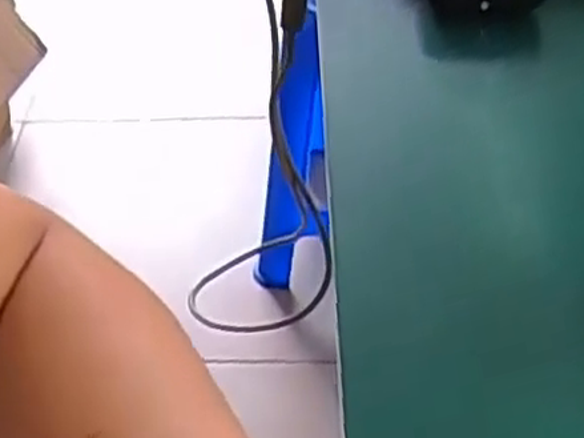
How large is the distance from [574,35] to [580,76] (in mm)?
25

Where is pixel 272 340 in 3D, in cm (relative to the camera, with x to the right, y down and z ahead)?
(-2.9, 16.5, 131.5)

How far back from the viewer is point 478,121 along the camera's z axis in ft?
1.89

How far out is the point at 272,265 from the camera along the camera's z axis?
4.432 ft

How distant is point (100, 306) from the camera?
29.2 cm

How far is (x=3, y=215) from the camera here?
0.31m

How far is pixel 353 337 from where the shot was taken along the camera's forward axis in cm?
70.5

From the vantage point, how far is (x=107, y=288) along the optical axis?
0.997ft

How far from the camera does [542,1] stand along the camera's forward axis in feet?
1.73

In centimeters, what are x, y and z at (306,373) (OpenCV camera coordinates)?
(1.9, 21.5, 134.9)

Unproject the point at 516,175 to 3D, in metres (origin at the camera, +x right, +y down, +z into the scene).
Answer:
(0.135, -0.027, 0.597)

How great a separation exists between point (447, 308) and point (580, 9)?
0.22 metres

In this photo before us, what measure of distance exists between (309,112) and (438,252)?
31.6cm

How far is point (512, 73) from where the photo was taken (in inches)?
21.62

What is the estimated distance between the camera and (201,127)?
1784 millimetres
